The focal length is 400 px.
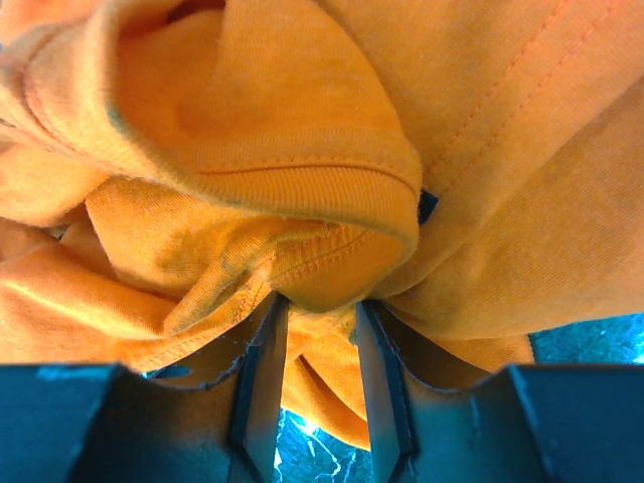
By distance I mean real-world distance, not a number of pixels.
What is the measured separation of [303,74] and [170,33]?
34 millimetres

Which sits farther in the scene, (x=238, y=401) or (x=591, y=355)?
(x=591, y=355)

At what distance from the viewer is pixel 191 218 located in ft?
0.355

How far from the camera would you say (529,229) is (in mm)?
106

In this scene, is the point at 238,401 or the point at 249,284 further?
the point at 249,284

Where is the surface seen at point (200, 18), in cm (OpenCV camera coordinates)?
(-3.2, -5.7, 9.8)

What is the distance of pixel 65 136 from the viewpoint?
0.083 meters

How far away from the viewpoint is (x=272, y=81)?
94 mm

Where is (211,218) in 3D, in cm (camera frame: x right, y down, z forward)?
(-3.1, -0.7, 10.8)

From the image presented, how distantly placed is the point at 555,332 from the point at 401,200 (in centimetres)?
7.4

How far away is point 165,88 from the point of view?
0.092 metres

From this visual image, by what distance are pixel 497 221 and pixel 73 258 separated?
0.439ft

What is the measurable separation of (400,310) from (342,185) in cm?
5.7

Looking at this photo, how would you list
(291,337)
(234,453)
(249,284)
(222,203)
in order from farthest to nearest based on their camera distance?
(291,337) > (249,284) > (222,203) > (234,453)

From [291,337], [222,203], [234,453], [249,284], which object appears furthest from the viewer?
[291,337]

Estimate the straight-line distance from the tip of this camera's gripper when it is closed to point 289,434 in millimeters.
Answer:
103

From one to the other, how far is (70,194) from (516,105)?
125 millimetres

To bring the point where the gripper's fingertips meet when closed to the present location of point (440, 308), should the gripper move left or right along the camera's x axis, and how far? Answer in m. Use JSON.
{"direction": "right", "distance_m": 0.037}

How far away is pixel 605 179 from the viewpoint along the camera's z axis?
96 mm

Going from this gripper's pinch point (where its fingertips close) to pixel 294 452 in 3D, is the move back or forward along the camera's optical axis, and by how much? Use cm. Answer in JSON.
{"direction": "forward", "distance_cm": 6.6}

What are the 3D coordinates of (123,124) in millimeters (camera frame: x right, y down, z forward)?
(-39, -24, 76)

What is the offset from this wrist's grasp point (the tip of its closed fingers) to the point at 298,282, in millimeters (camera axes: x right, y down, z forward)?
(-6, -9, -37)

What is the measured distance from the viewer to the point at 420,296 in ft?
0.410

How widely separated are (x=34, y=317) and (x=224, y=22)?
0.365 ft

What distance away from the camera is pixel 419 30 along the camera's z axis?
0.096m

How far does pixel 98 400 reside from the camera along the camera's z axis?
0.106 feet

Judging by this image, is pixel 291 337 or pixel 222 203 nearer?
pixel 222 203
